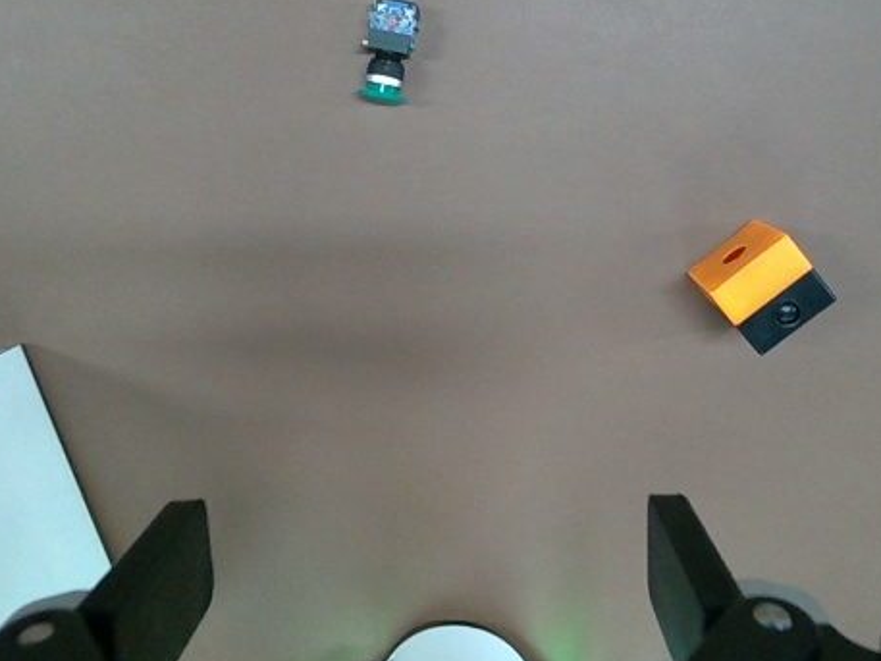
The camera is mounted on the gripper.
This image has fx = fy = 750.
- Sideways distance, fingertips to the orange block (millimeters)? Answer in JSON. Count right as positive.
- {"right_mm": 220}
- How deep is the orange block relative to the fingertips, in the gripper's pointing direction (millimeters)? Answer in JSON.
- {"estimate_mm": 385}
